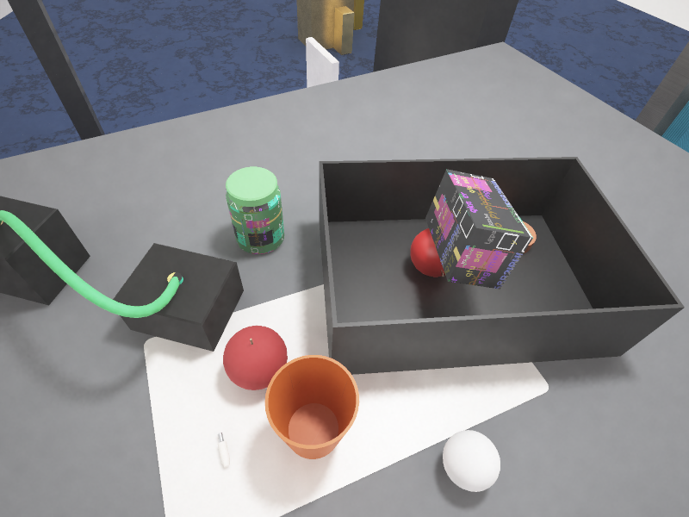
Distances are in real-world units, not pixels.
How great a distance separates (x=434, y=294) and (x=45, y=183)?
2.172 ft

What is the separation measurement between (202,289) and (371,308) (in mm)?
220

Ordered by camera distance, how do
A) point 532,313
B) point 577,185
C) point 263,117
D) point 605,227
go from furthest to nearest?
point 263,117 → point 577,185 → point 605,227 → point 532,313

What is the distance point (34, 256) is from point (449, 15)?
4.511ft

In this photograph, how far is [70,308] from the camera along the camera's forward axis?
53.8 cm

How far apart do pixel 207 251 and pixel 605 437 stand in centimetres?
56.7

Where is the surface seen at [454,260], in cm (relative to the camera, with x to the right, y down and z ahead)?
(12.4, 0.2, 46.1)

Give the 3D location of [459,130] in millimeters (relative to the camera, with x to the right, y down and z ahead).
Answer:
(238, -264, 841)

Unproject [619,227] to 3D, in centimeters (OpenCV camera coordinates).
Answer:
(35.1, -3.9, 51.9)

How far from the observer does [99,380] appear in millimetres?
480

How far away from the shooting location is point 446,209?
1.649 feet

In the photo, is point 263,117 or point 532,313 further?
point 263,117

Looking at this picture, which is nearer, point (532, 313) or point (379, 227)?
point (532, 313)

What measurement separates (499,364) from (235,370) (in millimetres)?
324

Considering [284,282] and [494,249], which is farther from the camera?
[284,282]

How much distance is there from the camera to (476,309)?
1.846 ft

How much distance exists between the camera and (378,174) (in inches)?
23.05

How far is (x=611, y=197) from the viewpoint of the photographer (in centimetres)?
73.2

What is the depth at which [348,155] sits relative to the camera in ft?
2.530

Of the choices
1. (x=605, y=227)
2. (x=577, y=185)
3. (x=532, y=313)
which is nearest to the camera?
(x=532, y=313)

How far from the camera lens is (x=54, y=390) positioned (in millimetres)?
470

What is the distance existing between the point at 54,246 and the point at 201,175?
0.861ft

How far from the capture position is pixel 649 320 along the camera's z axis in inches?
17.98
